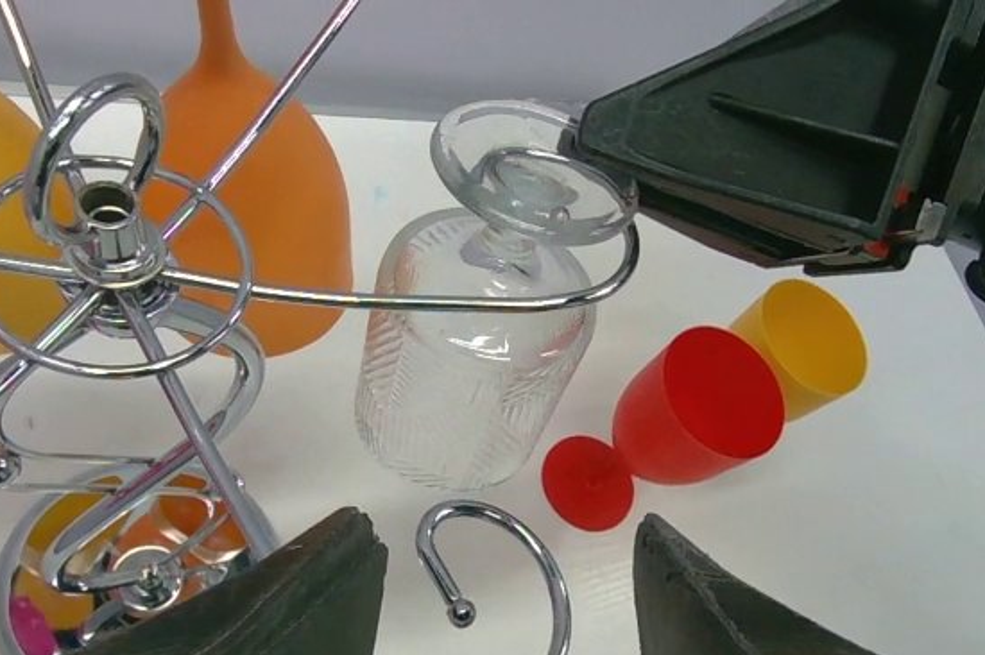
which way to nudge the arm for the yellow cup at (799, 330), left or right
right
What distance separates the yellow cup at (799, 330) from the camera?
roughly 524mm
